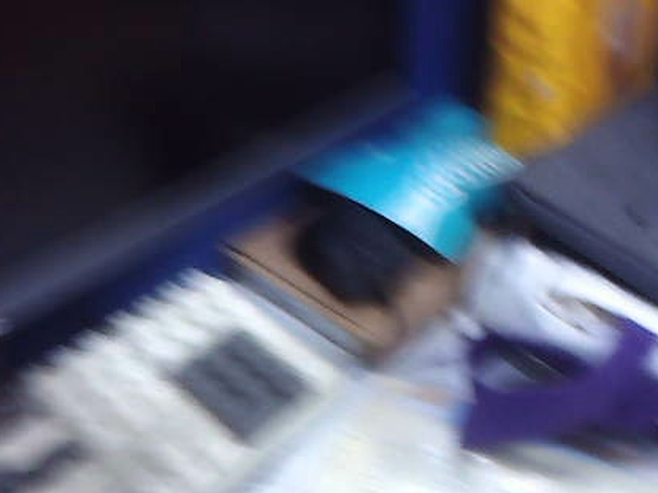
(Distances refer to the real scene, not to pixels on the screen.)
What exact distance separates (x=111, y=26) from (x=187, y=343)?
0.233 meters

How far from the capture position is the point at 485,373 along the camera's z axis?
466 mm

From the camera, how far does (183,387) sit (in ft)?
1.510

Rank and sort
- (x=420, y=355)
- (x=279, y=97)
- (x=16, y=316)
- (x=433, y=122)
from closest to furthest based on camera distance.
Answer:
(x=16, y=316) → (x=279, y=97) → (x=420, y=355) → (x=433, y=122)

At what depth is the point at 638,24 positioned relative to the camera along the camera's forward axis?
0.634 meters

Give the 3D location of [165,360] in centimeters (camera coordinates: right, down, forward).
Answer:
(-10.5, 7.4, 47.3)

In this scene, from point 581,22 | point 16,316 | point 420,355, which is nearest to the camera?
point 16,316

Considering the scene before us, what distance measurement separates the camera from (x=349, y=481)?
1.427 ft

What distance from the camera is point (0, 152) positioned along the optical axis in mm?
297

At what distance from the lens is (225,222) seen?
595mm

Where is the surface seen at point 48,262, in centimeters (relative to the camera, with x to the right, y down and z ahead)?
(-12.3, 0.8, 33.2)

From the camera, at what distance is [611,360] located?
40.8cm

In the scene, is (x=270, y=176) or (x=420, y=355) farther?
(x=420, y=355)

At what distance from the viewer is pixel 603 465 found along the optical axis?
43.0 centimetres

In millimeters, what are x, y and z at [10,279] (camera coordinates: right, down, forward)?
(-135, 15, 322)

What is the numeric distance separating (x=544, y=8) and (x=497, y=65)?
77 mm

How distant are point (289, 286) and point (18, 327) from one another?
0.190 meters

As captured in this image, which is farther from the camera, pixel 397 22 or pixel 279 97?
pixel 397 22

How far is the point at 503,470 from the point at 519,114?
35.5 centimetres

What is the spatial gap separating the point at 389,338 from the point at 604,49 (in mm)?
315

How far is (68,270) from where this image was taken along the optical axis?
342 mm

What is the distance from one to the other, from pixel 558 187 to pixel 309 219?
202 mm

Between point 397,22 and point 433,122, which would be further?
point 433,122
